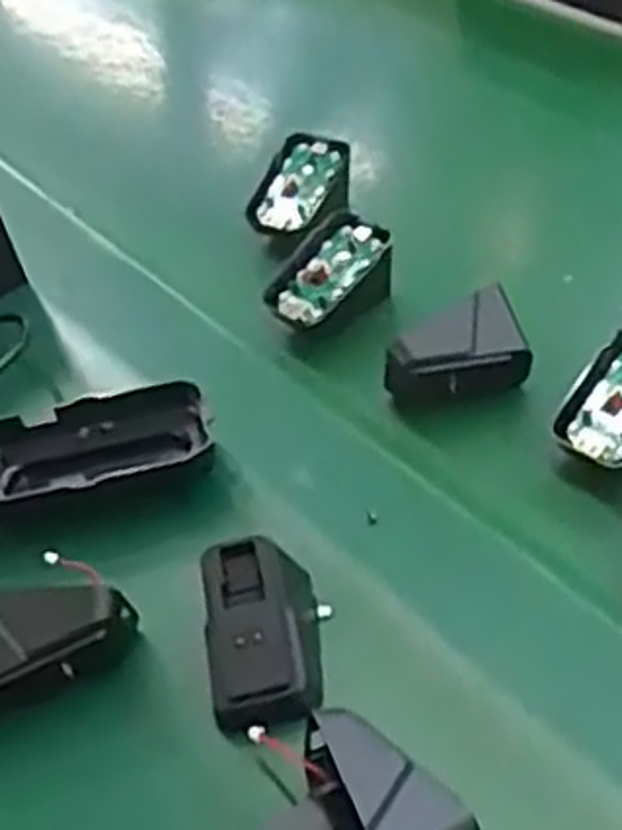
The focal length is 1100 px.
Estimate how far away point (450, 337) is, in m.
0.51
